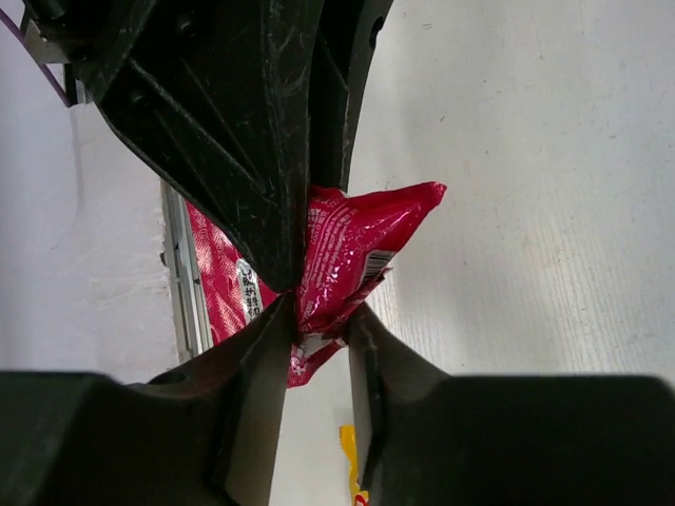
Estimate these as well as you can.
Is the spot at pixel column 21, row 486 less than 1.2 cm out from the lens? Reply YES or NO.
NO

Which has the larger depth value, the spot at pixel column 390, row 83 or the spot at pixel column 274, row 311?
spot at pixel column 390, row 83

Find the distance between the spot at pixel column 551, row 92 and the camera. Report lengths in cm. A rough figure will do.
25

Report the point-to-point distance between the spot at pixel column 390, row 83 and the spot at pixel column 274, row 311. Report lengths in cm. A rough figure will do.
22

